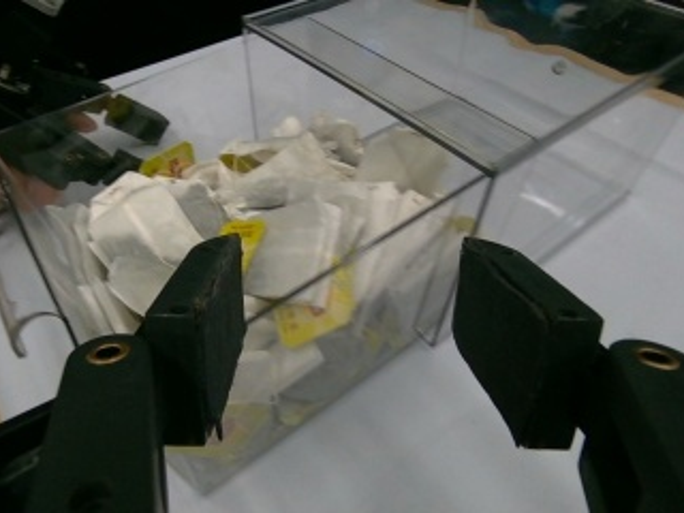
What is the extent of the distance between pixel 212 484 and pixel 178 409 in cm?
13.0

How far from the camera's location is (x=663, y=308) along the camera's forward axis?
25.7cm

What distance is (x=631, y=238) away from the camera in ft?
0.956

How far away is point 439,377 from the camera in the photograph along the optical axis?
8.84 inches

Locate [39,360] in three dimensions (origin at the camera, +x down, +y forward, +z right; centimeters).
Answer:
(5.2, 22.1, -15.1)

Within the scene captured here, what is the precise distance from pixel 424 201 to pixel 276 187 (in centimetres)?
6.6

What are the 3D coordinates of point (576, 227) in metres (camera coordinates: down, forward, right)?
(-0.017, 0.276, 0.134)

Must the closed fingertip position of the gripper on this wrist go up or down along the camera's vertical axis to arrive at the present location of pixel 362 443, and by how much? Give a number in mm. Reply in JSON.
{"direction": "down", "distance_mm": 75}

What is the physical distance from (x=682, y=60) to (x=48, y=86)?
33.3 centimetres

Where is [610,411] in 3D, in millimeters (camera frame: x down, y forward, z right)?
(22, 68, 38)

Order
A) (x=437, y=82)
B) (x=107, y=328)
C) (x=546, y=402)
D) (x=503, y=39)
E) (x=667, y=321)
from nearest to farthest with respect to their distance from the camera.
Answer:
(x=546, y=402)
(x=107, y=328)
(x=667, y=321)
(x=503, y=39)
(x=437, y=82)

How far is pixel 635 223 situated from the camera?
300mm

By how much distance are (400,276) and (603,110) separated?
3.94 inches

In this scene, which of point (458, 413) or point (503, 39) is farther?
point (503, 39)

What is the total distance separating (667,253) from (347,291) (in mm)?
233

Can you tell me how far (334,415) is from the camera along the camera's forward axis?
8.26 inches

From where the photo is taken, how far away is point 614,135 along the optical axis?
0.212m

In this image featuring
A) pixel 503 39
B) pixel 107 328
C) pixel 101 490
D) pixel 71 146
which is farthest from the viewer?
pixel 503 39

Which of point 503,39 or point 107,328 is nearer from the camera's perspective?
point 107,328

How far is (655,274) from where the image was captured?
0.272m

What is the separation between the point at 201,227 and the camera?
20.6 centimetres

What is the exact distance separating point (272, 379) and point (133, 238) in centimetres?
9.0

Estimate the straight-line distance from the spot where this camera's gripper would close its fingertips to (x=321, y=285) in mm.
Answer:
22

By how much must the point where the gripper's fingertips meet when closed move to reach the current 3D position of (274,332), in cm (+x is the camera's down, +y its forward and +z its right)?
(1.6, 2.3, -2.1)

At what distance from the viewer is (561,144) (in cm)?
17.3

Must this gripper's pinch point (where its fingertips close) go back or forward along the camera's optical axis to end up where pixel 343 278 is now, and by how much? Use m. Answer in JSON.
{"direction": "forward", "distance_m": 0.028}

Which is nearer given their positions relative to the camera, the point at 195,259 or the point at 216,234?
the point at 195,259
